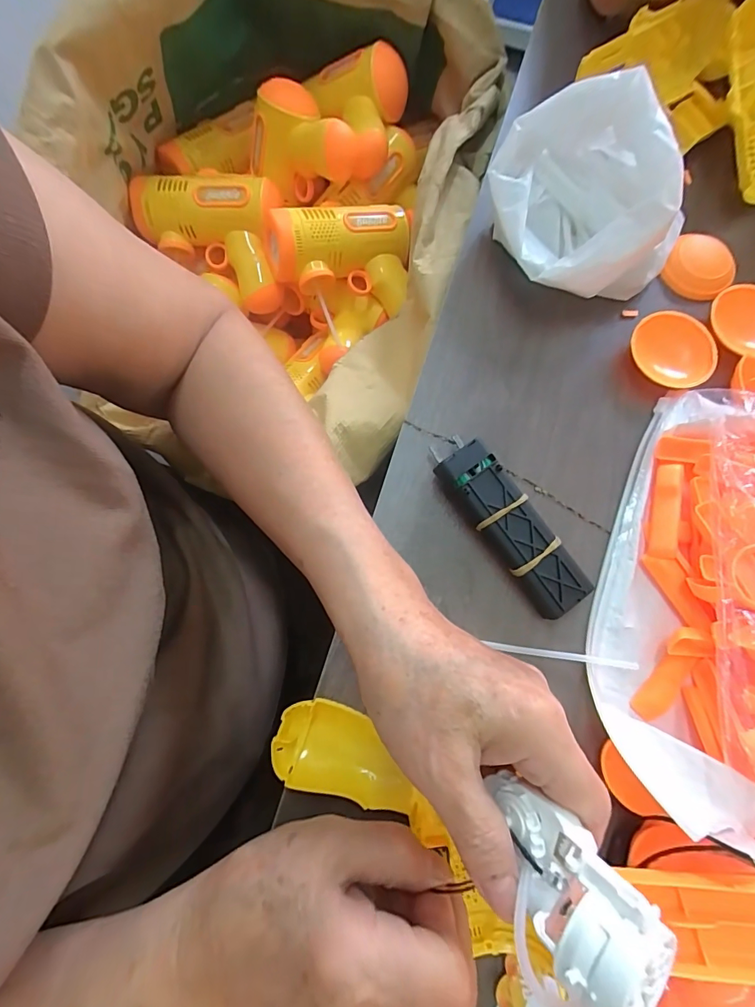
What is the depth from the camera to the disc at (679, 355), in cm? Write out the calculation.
Edge pixels: (629, 349), (717, 349)
True span parallel to the image plane ≈ 5.9 cm
Span in the image = 717 − 629 = 88 px
Focal length ≈ 440 px
Depth = focal length × true span ÷ span in the image = 440 × 5.9 ÷ 88 = 29.5 cm
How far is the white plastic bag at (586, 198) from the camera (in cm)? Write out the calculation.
Edge pixels: (625, 69), (625, 301)
True span parallel to the image plane ≈ 15.3 cm
Span in the image = 301 − 69 = 232 px
Depth = focal length × true span ÷ span in the image = 440 × 15.3 ÷ 232 = 29.0 cm
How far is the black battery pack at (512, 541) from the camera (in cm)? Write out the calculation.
Edge pixels: (453, 451), (575, 607)
True span parallel to the image plane ≈ 11.6 cm
Span in the image = √((575 − 453)² + (607 − 451)²) = 198 px
Depth = focal length × true span ÷ span in the image = 440 × 11.6 ÷ 198 = 25.8 cm
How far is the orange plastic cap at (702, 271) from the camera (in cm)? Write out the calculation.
Edge pixels: (660, 272), (736, 272)
True span parallel to the image plane ≈ 5.5 cm
Span in the image = 736 − 660 = 76 px
Depth = focal length × true span ÷ span in the image = 440 × 5.5 ÷ 76 = 31.8 cm
